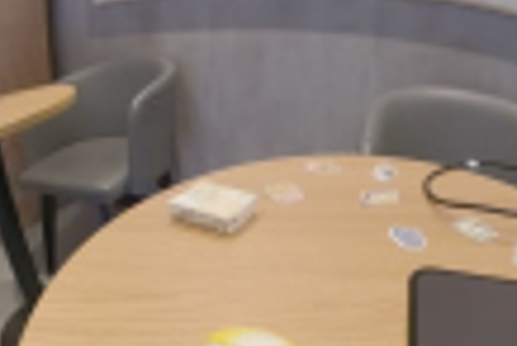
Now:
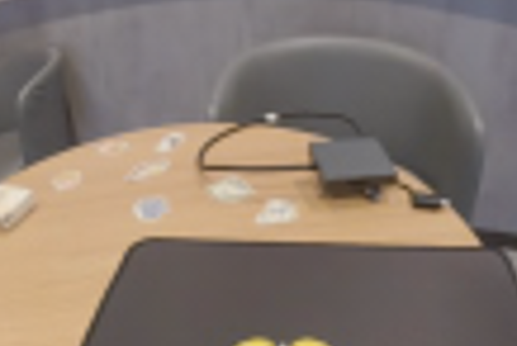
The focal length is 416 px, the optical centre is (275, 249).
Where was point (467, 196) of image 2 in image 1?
out of view
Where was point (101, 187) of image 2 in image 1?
[334, 206]
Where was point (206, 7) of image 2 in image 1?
[335, 42]
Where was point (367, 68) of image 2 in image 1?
[495, 126]
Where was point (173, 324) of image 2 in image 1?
out of view
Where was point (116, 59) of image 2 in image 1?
[233, 82]
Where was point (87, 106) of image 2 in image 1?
[195, 126]
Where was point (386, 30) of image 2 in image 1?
[507, 90]
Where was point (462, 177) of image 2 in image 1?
out of view
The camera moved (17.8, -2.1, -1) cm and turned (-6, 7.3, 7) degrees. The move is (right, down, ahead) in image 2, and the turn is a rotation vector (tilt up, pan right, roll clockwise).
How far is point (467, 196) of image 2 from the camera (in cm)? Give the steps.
In image 1: out of view, so can't triangulate
Depth ≈ 83.3 cm
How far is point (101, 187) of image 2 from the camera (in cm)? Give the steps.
In image 1: (334, 206)
Lens distortion: too large to triangulate
Depth ≈ 40.0 cm
